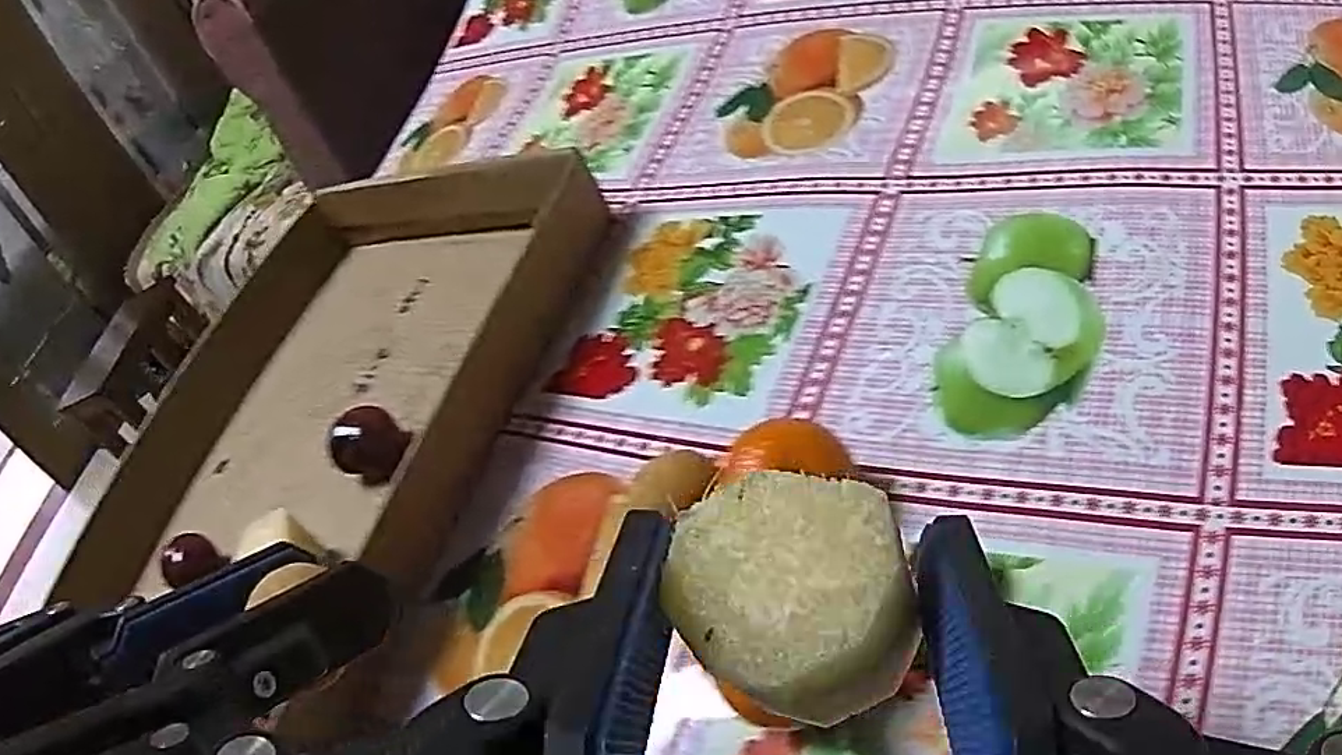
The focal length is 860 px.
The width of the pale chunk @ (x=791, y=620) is 1.2 inches.
